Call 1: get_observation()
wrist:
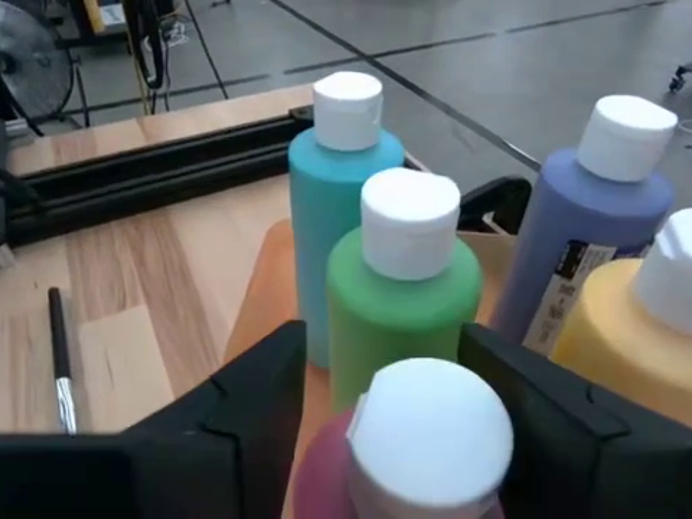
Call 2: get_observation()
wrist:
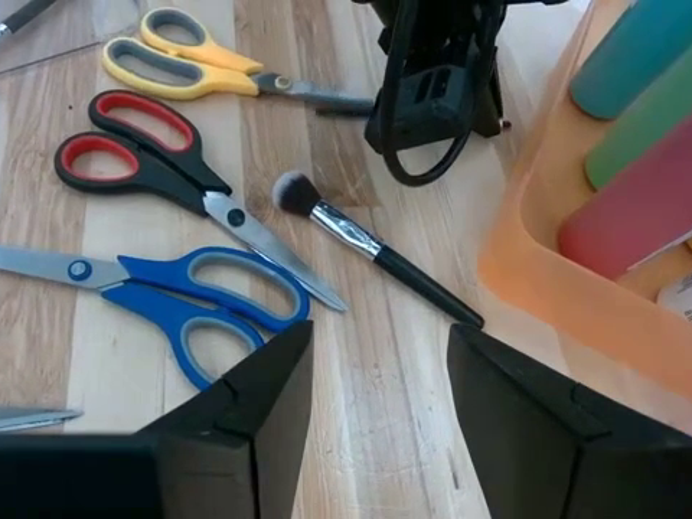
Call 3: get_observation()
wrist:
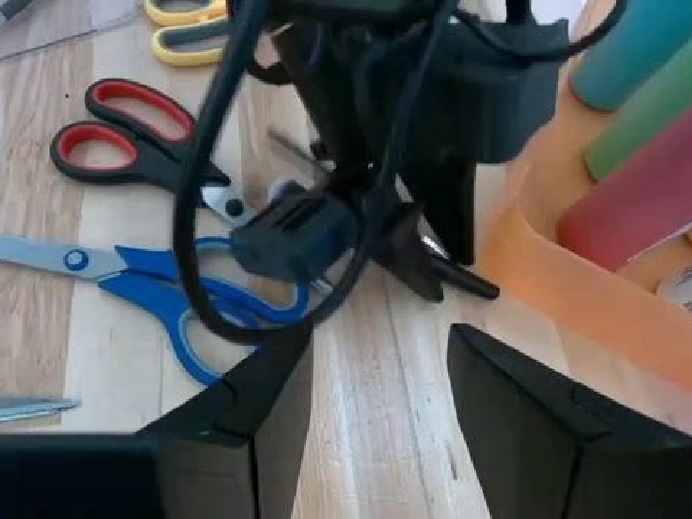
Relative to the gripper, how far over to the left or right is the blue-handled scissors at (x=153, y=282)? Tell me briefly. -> Approximately 10.6 cm left.
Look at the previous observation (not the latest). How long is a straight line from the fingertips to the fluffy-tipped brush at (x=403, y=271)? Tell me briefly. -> The gap is 16.0 cm.
